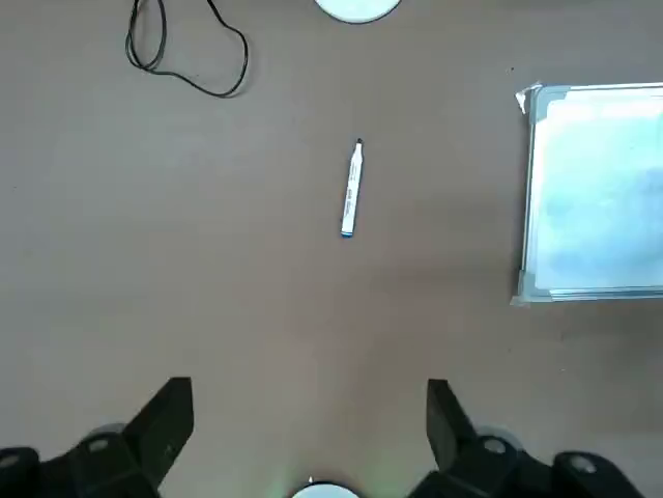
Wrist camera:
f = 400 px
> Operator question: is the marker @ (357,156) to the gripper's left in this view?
No
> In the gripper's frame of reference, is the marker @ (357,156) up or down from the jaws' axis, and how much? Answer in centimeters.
Up by 13.5 centimeters.
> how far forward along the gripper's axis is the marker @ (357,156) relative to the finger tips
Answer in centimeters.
42.2 centimeters.
